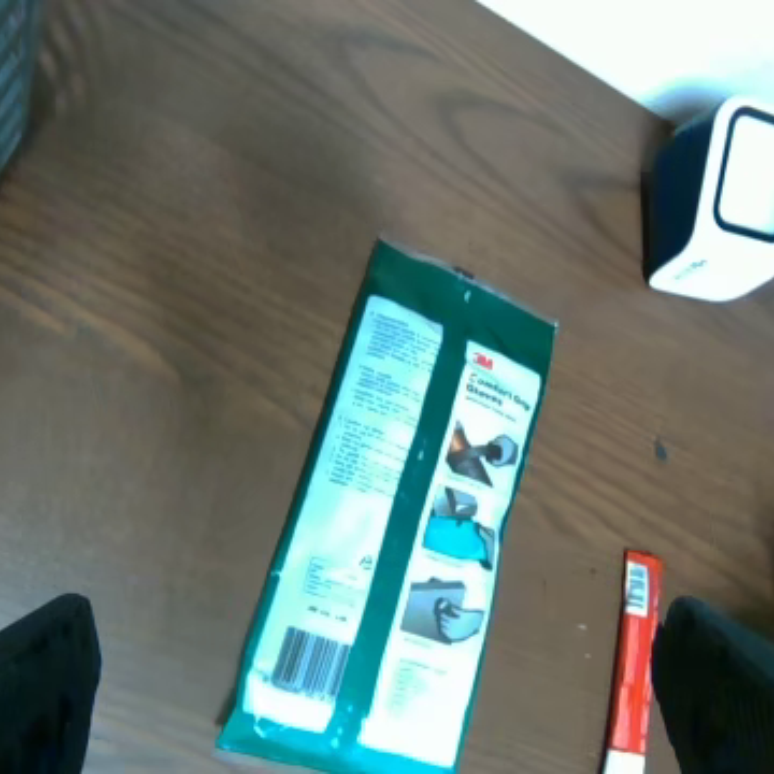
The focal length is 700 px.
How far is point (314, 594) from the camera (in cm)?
37.5
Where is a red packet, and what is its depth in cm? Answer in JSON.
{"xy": [631, 701], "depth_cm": 44.5}
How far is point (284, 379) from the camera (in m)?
0.404
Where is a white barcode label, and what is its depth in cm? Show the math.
Pixel: (310, 665)
Edge pixels: (278, 655), (341, 675)
Apparent span = sqrt((341 - 278)^2 + (675 - 655)^2) = 66 px
True span ≈ 3.6 cm
Depth = focal length * true span / apparent span = 700 * 3.6 / 66 = 38.2 cm
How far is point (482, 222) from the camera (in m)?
0.475
